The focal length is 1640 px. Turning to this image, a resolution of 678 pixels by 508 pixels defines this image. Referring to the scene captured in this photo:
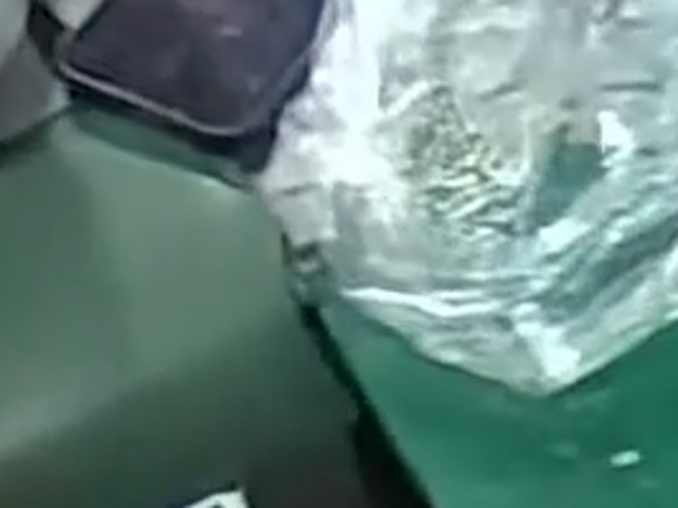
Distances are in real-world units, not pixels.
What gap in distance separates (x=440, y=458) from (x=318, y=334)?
53 mm

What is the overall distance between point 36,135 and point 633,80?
187 mm

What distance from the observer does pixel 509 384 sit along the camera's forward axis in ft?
1.487

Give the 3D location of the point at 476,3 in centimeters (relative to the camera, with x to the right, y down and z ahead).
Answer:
(4.2, -7.6, 49.8)

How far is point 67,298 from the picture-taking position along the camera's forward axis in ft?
1.662

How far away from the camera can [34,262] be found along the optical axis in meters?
0.513

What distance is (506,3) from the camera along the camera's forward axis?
0.491 metres

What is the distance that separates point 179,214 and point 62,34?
0.262 ft

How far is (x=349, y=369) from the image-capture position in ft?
1.538

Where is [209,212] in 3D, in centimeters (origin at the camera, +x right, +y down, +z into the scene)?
(-3.9, -1.3, 50.8)

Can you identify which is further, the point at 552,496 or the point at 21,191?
the point at 21,191

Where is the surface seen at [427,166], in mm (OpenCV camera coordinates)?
(27, -26, 492)

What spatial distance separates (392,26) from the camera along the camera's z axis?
1.652 feet

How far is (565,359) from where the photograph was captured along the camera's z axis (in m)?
0.448

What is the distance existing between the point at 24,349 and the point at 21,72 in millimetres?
94

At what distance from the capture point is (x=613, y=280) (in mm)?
449

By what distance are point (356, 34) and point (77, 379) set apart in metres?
0.135

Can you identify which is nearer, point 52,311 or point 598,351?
point 598,351

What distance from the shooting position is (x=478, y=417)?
453 millimetres
